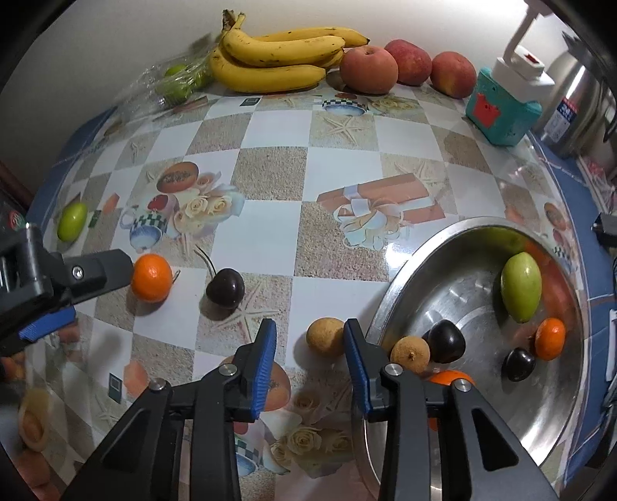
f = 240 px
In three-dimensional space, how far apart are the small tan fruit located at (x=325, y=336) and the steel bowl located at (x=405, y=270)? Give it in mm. Looks like 59 mm.
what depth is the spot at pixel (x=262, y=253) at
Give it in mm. Close to 172 mm.
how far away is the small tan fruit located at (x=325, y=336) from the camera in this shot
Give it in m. That's 0.128 m.
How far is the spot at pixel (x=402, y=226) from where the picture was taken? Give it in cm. The camera is 17.1 cm from the spot at pixel (x=402, y=226).
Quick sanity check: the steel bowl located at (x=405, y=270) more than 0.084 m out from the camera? yes
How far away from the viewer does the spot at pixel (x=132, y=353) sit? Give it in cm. That's 14.9 cm.
